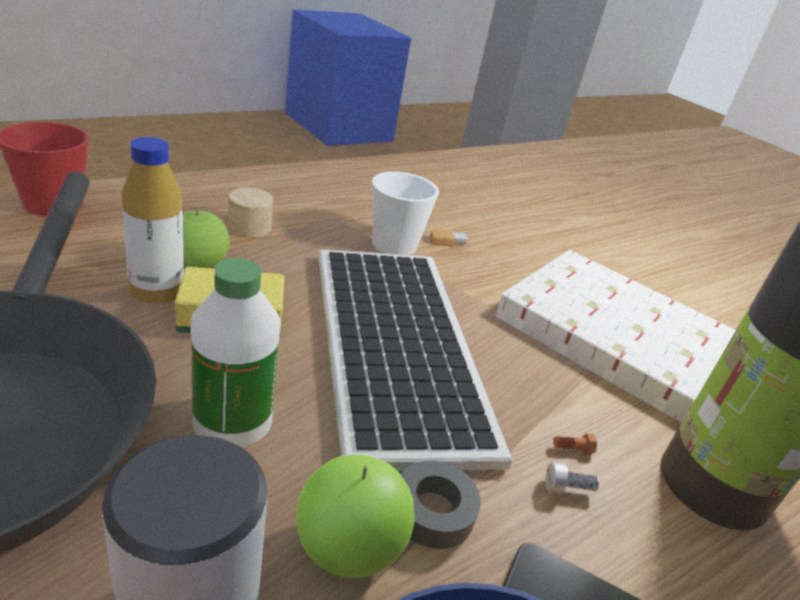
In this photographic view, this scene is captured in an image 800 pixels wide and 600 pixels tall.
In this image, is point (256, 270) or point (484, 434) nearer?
point (256, 270)

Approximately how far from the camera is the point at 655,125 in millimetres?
3949

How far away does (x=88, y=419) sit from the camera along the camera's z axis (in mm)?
454

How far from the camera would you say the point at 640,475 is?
0.511 metres

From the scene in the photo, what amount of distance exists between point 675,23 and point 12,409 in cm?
496.9

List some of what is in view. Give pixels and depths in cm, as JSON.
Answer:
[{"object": "bolt", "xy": [565, 479], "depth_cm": 46.6}]

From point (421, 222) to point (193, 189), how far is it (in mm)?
298

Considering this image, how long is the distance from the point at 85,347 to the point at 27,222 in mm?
252

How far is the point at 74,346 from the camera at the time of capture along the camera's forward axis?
49.6cm

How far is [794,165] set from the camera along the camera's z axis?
1.379 m

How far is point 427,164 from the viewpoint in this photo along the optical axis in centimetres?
100.1

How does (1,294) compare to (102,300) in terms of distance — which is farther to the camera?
(102,300)

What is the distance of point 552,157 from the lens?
113.7cm

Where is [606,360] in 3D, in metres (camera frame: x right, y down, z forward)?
(0.198, 0.058, 0.601)

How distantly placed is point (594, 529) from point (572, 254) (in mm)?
379

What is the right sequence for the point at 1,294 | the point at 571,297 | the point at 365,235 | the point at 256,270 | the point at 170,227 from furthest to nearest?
the point at 365,235 > the point at 571,297 > the point at 170,227 > the point at 1,294 > the point at 256,270

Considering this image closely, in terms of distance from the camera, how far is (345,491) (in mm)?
365

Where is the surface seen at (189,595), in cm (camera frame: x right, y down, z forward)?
(-9.5, 13.3, 28.3)
